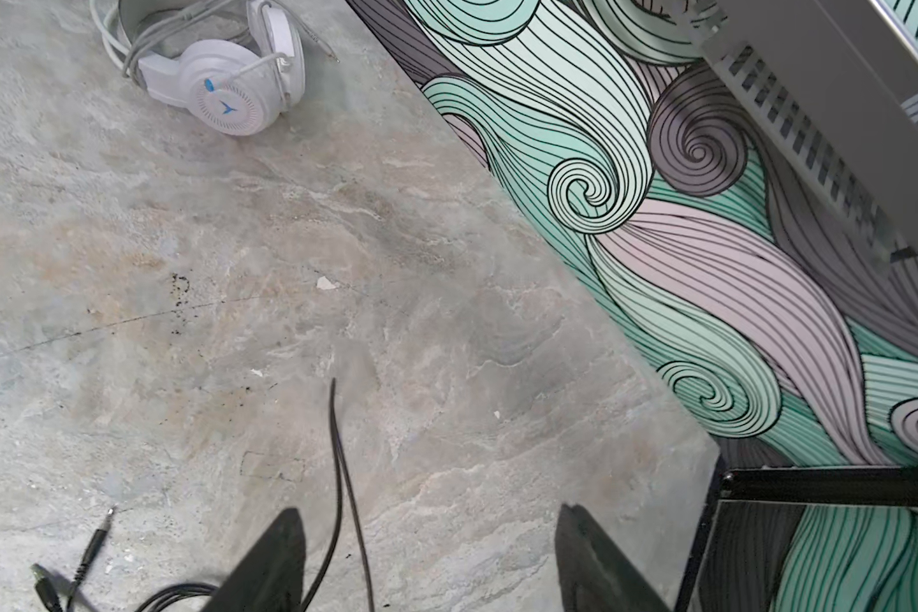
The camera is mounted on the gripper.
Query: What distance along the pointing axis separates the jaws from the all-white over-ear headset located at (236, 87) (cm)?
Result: 40.2 cm
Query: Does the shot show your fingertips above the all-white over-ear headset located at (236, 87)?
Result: No
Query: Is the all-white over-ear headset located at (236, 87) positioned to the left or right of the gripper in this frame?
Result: Left
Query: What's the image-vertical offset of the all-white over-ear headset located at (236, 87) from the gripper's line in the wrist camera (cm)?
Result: 5.9 cm up
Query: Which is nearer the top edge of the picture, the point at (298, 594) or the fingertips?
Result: The fingertips
